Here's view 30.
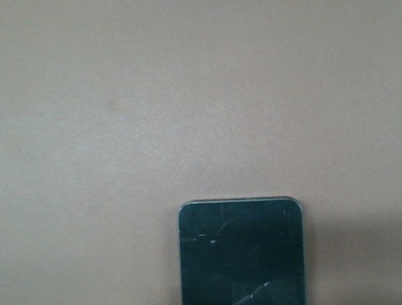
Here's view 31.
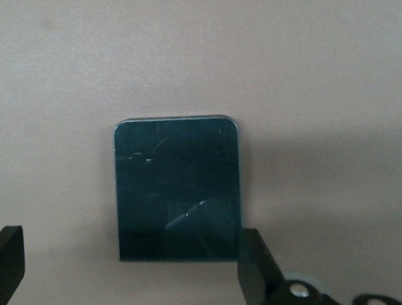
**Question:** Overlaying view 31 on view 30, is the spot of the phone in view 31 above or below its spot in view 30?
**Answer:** above

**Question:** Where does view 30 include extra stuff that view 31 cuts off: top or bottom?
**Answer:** top

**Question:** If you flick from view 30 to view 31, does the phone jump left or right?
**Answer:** left

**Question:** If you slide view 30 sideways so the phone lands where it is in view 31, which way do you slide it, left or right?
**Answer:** left

